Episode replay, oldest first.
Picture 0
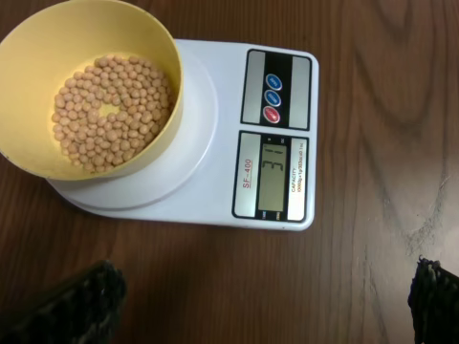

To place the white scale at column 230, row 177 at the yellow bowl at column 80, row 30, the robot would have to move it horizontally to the left in the image.
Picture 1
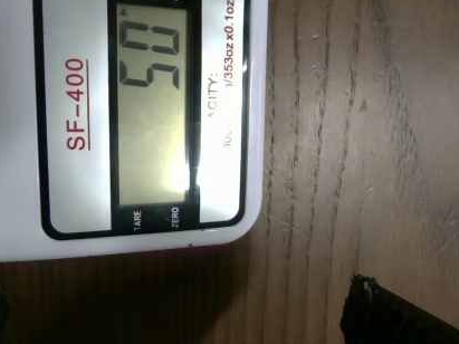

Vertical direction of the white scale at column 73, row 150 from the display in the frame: down
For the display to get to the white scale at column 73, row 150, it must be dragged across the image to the left.
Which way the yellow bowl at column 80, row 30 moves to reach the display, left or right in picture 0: right.
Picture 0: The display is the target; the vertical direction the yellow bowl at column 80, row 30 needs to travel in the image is down.
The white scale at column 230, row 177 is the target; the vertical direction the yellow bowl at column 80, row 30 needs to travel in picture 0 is down.
